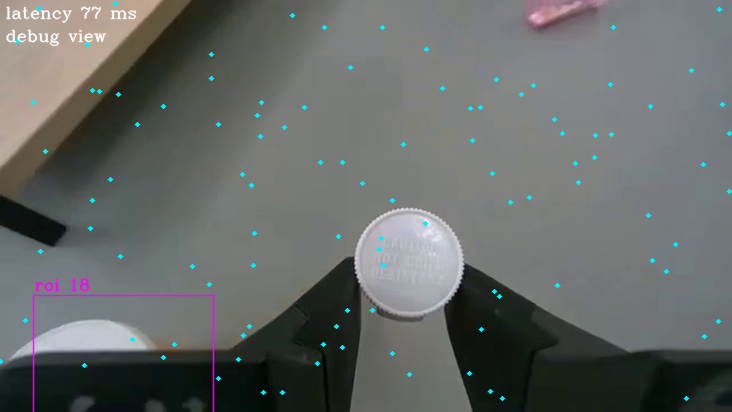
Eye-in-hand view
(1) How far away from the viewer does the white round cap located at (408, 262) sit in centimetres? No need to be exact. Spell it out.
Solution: nine centimetres
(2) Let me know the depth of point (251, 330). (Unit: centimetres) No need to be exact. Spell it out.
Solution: sixteen centimetres
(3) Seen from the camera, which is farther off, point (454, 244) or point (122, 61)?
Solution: point (122, 61)
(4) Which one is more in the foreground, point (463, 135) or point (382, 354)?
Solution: point (382, 354)
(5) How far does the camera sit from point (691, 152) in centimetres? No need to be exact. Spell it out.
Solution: twenty-two centimetres
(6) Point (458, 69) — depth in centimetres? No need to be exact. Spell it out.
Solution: twenty-three centimetres
